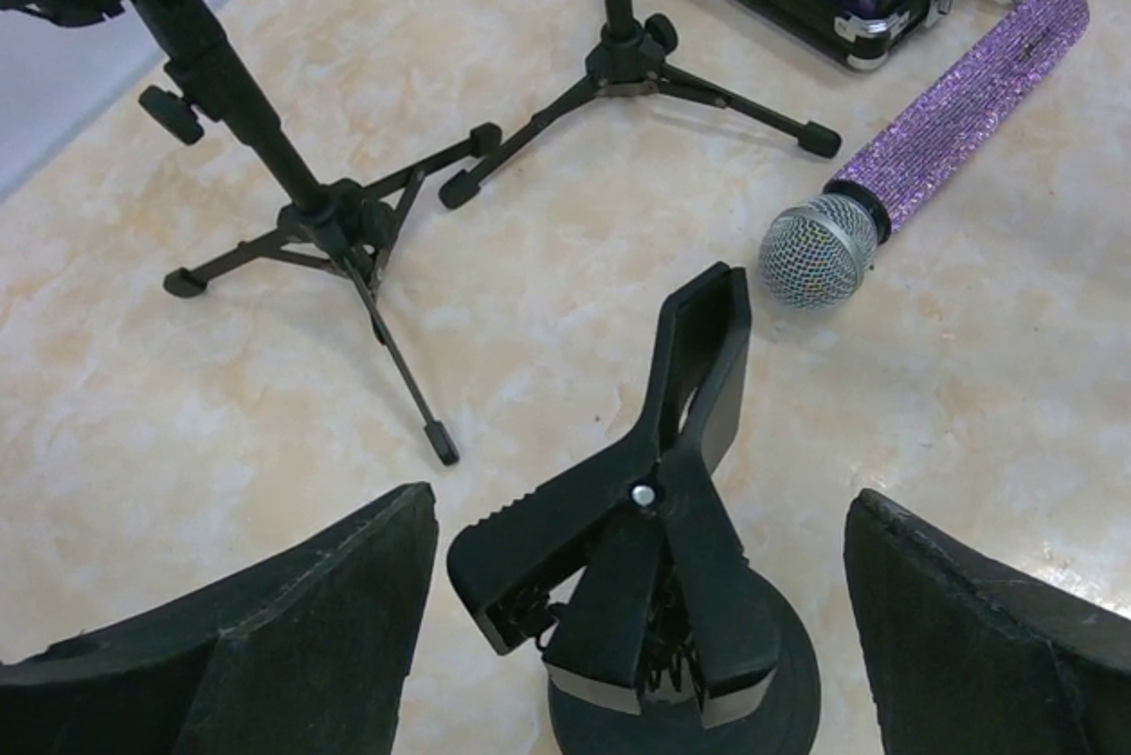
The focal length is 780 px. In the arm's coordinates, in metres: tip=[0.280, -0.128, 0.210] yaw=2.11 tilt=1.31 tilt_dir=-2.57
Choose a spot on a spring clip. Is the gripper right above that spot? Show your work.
Spring clip: pixel (667, 518)
Where the gripper would land: (632, 510)
Offset right in the image ≈ 0.009 m
Offset up in the image ≈ -0.010 m
Image right, in the arm's axes = (cos(yaw), sin(yaw)) = (cos(2.11), sin(2.11)) = (-0.513, 0.858)
Image up, in the arm's axes = (-sin(yaw), cos(yaw)) = (-0.858, -0.513)
Move = offset right × image right + offset up × image up = 0.009 × (-0.513, 0.858) + (-0.010) × (-0.858, -0.513) = (0.004, 0.013) m
Goal = tip + move = (0.280, -0.128) + (0.004, 0.013) = (0.284, -0.115) m
Length of the move = √(0.004² + 0.013²) = 0.014 m
Lined up (within 0.02 m)? 0.014 < 0.02, so yes
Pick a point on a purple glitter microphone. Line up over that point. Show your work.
Purple glitter microphone: pixel (937, 130)
Where the gripper would land: (632, 510)
Offset right in the image ≈ 0.126 m
Offset up in the image ≈ 0.234 m
Image right, in the arm's axes = (cos(yaw), sin(yaw)) = (cos(2.11), sin(2.11)) = (-0.513, 0.858)
Image up, in the arm's axes = (-sin(yaw), cos(yaw)) = (-0.858, -0.513)
Move = offset right × image right + offset up × image up = 0.126 × (-0.513, 0.858) + 0.234 × (-0.858, -0.513) = (-0.265, -0.012) m
Goal = tip + move = (0.280, -0.128) + (-0.265, -0.012) = (0.015, -0.140) m
Length of the move = √((-0.265)² + (-0.012)²) = 0.265 m
Lined up before moving (within 0.02 m)? 0.265 ≥ 0.02, so no
